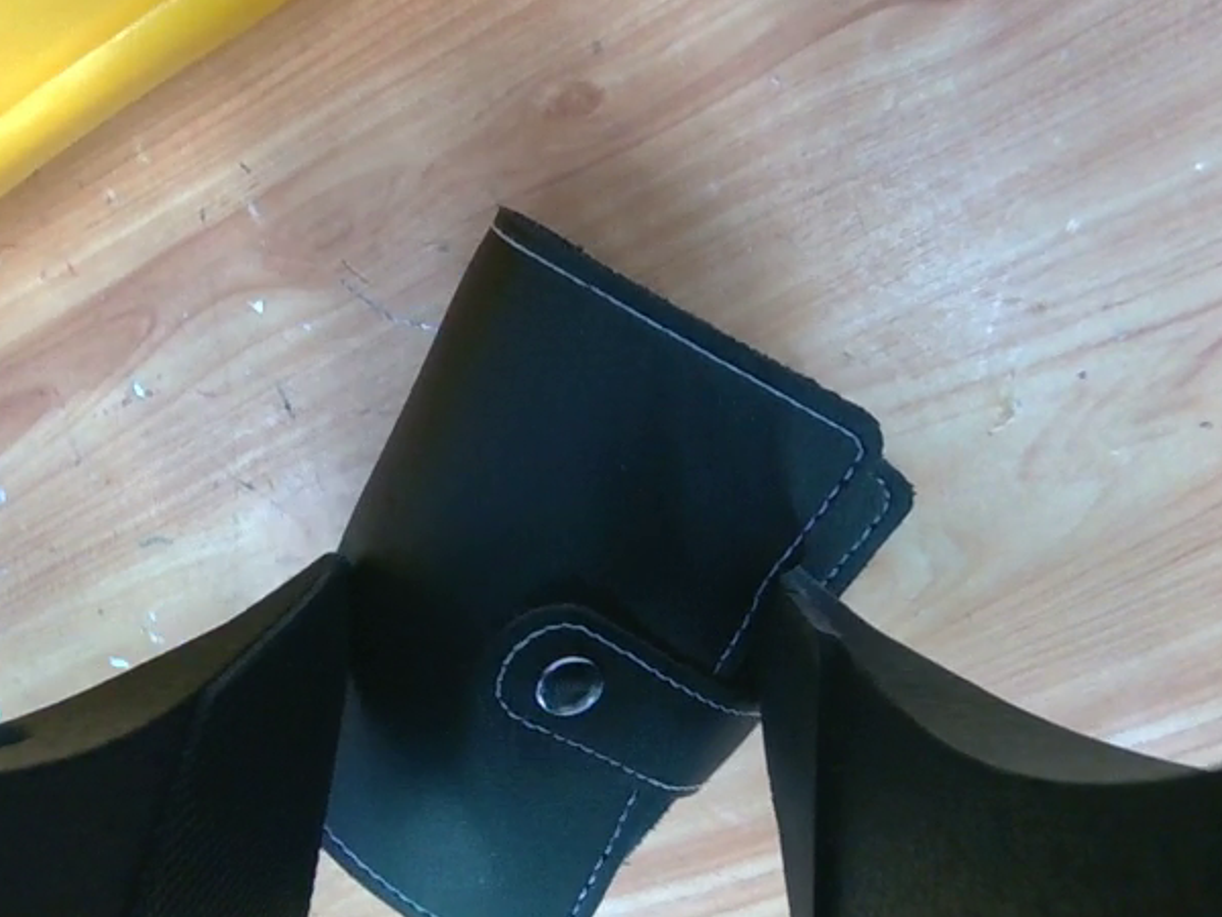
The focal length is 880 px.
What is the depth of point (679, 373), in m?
0.122
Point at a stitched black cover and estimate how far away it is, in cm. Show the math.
Location: (620, 467)
Edges: (395, 903), (719, 335)
Span in the image = sqrt((719 - 395)**2 + (903 - 335)**2) = 654 px
True span ~ 10.0 cm
Distance from the camera = focal length * true span / span in the image = 880 * 10.0 / 654 = 13.5 cm
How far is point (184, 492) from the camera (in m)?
0.164
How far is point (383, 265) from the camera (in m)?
0.147
